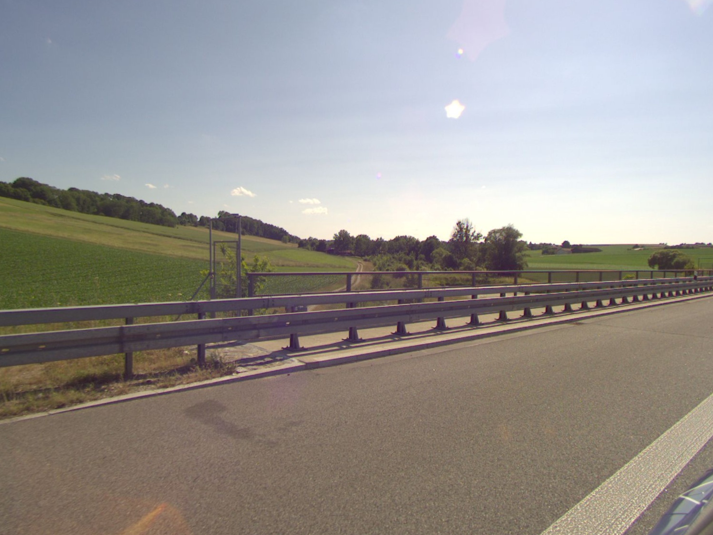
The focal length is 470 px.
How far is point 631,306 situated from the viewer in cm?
1718

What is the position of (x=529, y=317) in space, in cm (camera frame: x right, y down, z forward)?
(452, 125, 1300)

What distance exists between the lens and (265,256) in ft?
45.1

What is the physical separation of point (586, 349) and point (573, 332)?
2.27m

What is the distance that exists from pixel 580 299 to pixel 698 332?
3.48 metres

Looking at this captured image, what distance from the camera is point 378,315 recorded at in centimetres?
851

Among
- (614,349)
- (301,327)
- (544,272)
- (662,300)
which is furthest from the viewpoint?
(662,300)

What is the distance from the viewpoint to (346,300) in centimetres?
818

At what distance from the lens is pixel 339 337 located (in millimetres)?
8712

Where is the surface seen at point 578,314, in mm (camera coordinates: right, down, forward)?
(6296, 1278, 14223)

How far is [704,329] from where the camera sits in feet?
38.8

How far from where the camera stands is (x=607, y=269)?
65.7ft

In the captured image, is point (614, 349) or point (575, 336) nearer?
point (614, 349)

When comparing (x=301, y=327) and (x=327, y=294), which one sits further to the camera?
(x=327, y=294)

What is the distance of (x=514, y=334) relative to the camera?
415 inches

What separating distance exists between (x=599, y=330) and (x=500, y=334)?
2.68 meters

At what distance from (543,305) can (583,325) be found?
3.38 ft

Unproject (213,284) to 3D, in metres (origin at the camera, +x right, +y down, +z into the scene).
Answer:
(-2.81, 0.32, 9.04)

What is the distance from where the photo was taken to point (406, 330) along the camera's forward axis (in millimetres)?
9359

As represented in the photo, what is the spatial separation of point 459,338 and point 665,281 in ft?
57.1

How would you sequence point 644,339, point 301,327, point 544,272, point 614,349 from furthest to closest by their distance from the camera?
point 544,272 > point 644,339 > point 614,349 > point 301,327

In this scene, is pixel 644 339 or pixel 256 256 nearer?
pixel 644 339

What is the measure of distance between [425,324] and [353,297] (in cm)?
305
